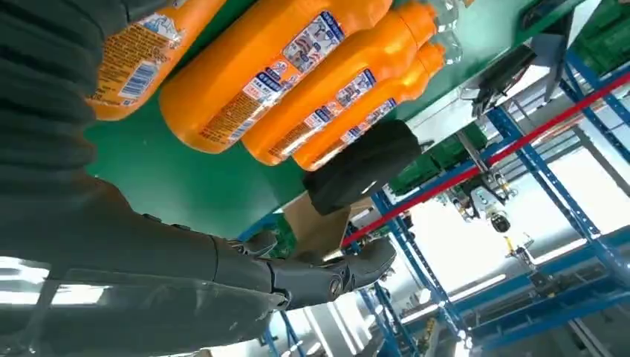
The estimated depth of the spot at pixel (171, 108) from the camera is 30.8 centimetres.
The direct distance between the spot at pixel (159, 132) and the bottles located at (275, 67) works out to 19.0 centimetres.
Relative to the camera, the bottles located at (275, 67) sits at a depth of 29.5 centimetres.
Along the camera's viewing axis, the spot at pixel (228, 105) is 30.7 centimetres out.
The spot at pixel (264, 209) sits 86.3 centimetres from the camera.
